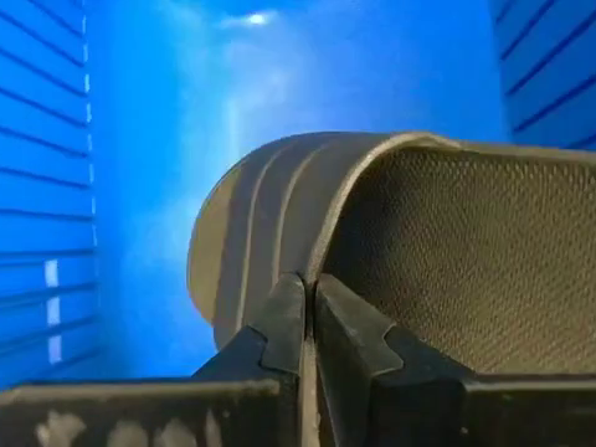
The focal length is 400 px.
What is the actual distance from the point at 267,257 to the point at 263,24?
318 mm

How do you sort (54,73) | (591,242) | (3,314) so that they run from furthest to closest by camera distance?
1. (54,73)
2. (3,314)
3. (591,242)

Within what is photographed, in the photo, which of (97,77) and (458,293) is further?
(97,77)

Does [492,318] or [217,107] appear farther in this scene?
[217,107]

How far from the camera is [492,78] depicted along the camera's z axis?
1.132ft

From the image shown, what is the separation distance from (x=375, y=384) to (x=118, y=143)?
1.318ft

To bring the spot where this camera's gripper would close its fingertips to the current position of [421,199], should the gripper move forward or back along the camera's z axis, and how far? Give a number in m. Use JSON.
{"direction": "forward", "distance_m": 0.045}

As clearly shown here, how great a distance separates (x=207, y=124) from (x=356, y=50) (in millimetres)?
153

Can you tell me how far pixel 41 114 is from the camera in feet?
1.108

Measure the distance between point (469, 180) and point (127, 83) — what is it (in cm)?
36.2

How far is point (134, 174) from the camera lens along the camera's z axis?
392 mm

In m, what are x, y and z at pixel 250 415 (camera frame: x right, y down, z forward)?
(-0.004, 0.017, 0.035)

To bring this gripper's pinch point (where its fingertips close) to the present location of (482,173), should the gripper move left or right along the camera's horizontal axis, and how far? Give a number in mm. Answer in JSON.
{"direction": "right", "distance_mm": 60}

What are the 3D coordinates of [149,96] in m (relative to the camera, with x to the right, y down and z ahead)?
(-0.147, -0.126, 0.392)

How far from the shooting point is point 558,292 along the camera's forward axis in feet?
0.499

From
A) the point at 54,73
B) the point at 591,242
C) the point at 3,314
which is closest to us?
the point at 591,242

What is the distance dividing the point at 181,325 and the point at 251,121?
0.204 m

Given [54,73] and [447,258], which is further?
[54,73]

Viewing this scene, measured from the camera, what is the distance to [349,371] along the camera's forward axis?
70 millimetres

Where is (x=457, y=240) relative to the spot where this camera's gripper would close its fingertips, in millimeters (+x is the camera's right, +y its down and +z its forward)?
(55, -12, 47)

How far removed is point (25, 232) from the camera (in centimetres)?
31.1

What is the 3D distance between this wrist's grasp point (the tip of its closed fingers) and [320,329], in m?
0.021

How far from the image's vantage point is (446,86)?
352 mm

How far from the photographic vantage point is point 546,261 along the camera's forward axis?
15.0 centimetres

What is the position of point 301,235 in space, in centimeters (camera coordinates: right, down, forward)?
(0.1, 0.3, 11.6)

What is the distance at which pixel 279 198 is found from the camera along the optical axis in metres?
0.136

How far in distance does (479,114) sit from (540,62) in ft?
0.222
